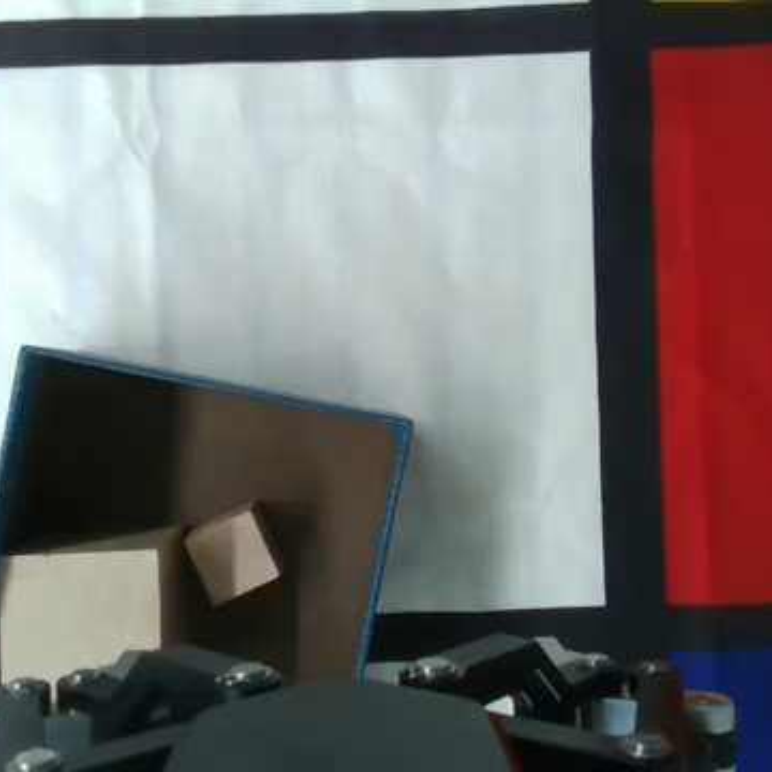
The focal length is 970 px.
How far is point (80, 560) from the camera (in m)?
0.363
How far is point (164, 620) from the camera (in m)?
0.367
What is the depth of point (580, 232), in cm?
42.9
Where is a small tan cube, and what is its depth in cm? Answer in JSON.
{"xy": [230, 547], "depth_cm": 39.6}
